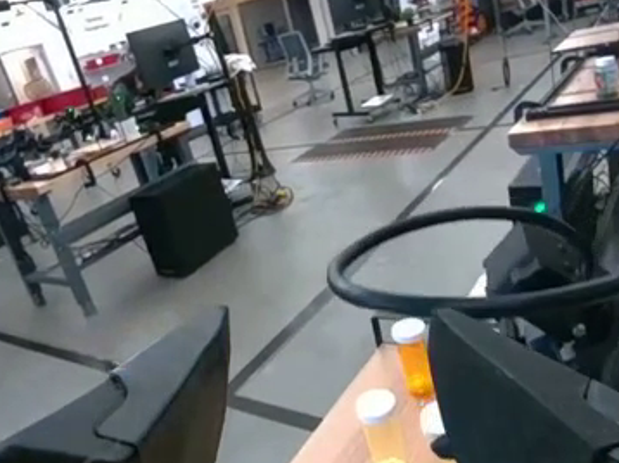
Query: How far is the pale yellow bottle at 376,405 from my fingertips? Reply in plain English.
Result: The gap between the jaw tips and the pale yellow bottle at 376,405 is about 28.5 cm.
